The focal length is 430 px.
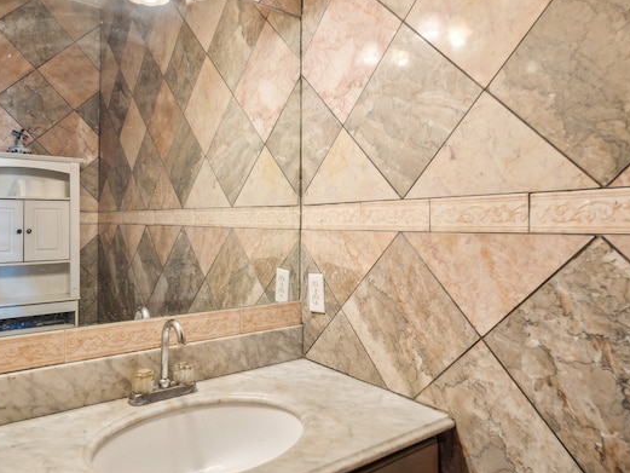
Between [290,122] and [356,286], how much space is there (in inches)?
23.9

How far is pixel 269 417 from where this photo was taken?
112cm

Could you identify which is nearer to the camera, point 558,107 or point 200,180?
point 558,107

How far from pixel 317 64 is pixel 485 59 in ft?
2.00

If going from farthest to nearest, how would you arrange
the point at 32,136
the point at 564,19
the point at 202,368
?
the point at 202,368, the point at 32,136, the point at 564,19

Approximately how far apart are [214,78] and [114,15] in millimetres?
341

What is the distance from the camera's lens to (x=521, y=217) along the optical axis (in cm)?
90

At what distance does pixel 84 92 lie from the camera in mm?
1075

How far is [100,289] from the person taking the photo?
1095 millimetres

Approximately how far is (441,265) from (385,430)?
395 millimetres

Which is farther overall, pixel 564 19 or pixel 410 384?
pixel 410 384

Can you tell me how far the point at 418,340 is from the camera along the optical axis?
3.64 feet

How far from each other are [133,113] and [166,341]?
0.63 metres

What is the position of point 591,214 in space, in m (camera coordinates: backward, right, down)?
(-0.80, 0.50, -0.04)

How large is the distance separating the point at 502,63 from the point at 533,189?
0.28m

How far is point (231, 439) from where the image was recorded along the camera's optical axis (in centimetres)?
113

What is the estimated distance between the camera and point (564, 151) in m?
0.84

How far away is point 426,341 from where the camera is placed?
109 cm

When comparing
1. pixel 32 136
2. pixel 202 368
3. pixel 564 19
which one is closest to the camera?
pixel 564 19

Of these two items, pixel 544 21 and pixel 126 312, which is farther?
pixel 126 312

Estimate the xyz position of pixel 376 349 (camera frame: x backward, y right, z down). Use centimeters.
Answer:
(-122, 17, 31)

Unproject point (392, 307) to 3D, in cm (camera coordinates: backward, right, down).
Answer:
(-117, 21, 19)

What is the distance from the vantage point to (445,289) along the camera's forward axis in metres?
1.05
